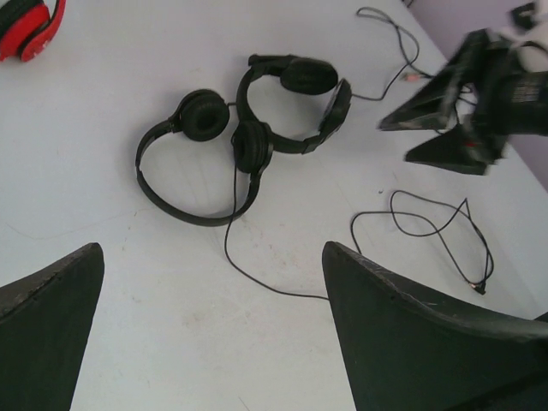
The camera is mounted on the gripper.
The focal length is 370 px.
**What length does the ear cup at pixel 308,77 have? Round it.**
9 cm

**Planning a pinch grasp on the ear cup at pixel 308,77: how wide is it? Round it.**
5 cm

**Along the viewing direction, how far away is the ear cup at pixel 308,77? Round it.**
58 cm

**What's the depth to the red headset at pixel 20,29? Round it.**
45 cm

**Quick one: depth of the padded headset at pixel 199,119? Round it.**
48 cm

